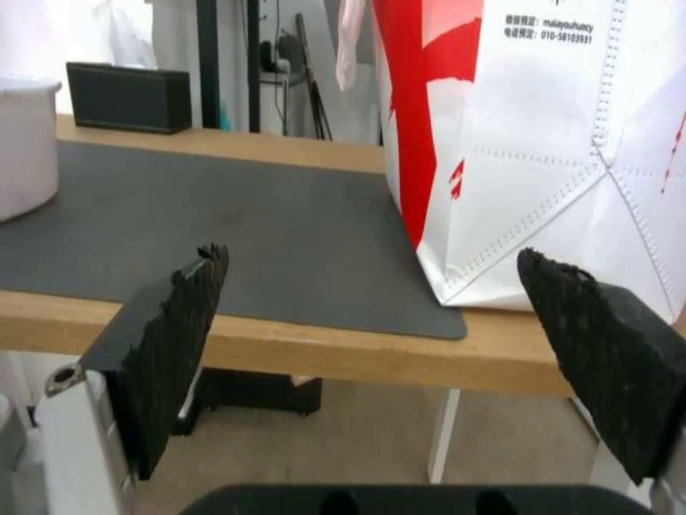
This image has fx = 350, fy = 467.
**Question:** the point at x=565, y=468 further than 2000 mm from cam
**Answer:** no

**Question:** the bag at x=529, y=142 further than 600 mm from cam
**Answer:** no

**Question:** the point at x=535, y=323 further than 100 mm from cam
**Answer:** yes

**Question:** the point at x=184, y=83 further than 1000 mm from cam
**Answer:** no

